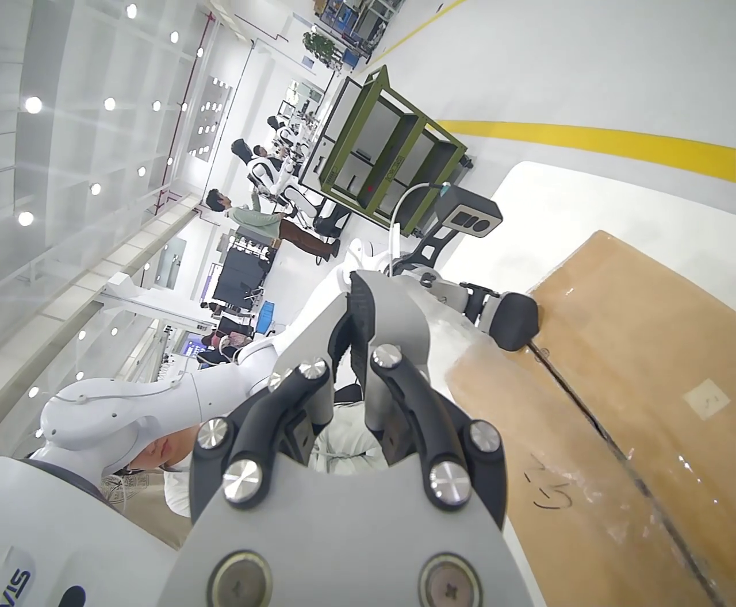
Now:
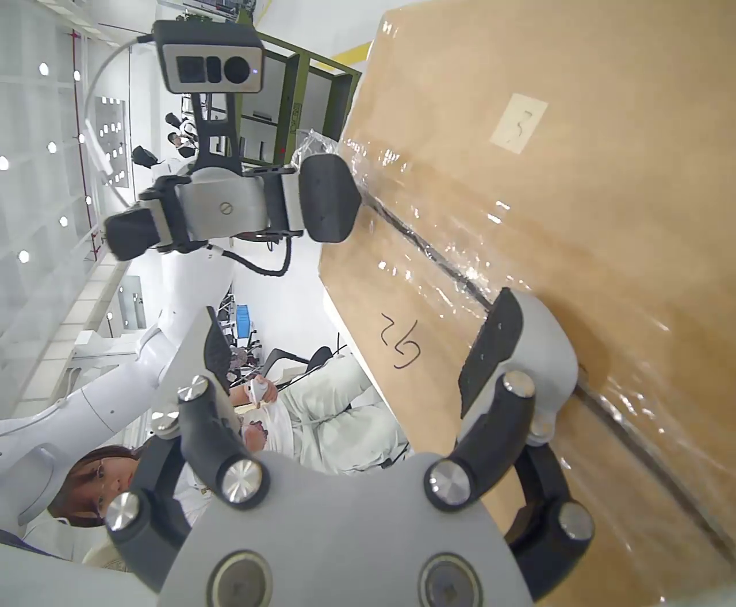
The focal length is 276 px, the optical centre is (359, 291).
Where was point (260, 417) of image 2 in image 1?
hidden
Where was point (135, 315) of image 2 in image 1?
[168, 274]
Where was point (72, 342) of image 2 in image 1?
[106, 279]
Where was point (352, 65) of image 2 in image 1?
[457, 136]
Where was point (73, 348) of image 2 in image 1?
[104, 284]
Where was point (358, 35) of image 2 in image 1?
[469, 110]
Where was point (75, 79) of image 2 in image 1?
[198, 54]
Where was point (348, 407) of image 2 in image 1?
[366, 452]
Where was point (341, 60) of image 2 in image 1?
[447, 127]
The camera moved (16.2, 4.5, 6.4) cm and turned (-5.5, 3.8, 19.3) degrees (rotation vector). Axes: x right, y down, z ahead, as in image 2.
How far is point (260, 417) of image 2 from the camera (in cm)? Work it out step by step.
Same point in image 1: hidden, so can't triangulate
Depth ≈ 90.4 cm
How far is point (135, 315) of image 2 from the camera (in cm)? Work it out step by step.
Same point in image 1: (168, 274)
Lens distortion: small
Without the rotation = (168, 274) rotated by (5.5, -3.8, -19.3) degrees = (141, 317)
Parallax in x = 141 − 135 = 6 px, too small to triangulate
Depth ≈ 573.1 cm
